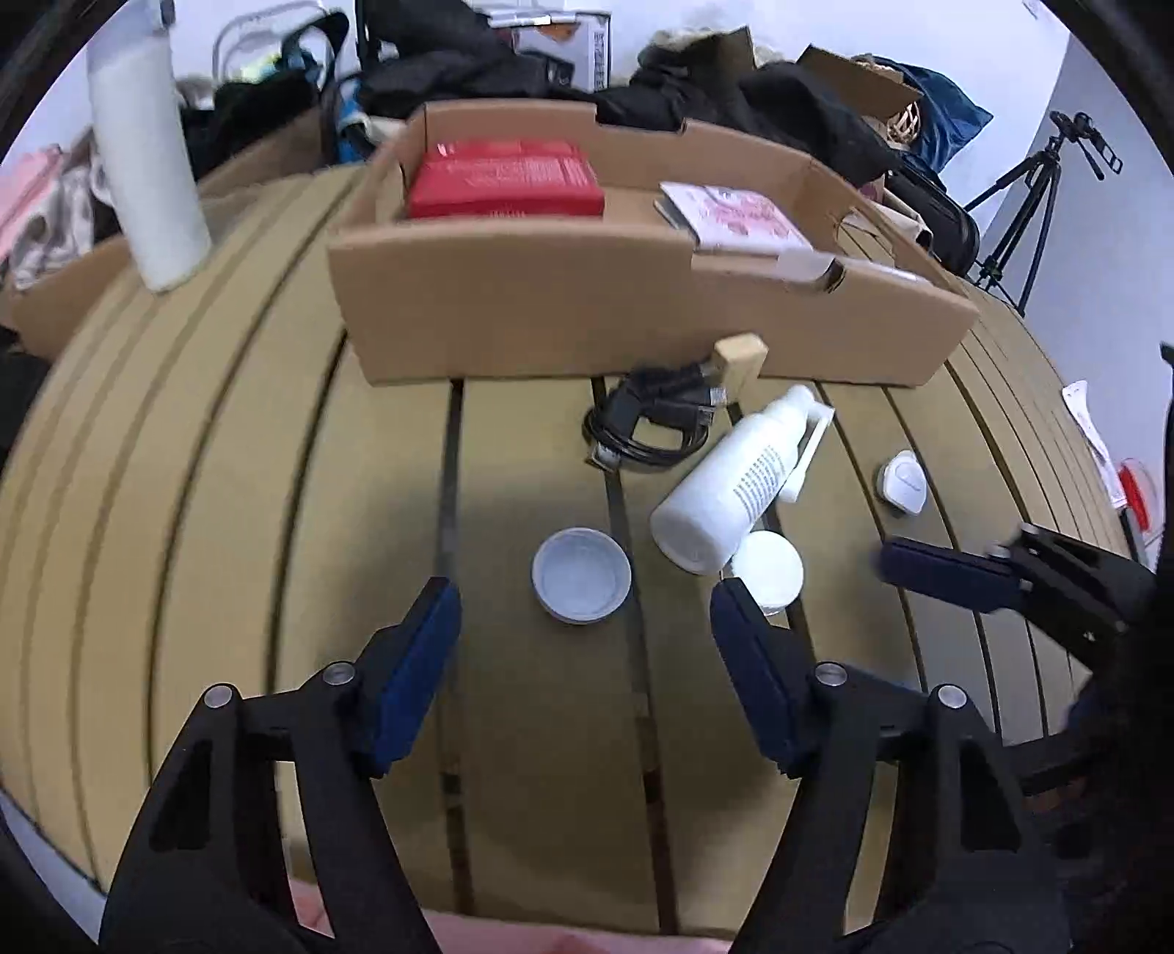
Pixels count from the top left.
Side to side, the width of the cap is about 3.1 centimeters.
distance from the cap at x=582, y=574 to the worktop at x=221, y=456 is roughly 15.6 centimeters
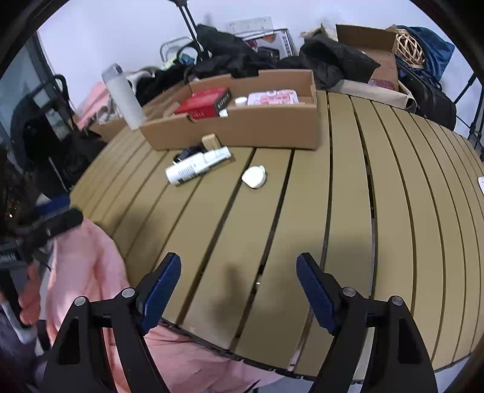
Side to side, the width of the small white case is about 3.3 centimeters.
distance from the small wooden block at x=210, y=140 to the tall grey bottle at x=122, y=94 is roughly 37.5 centimeters
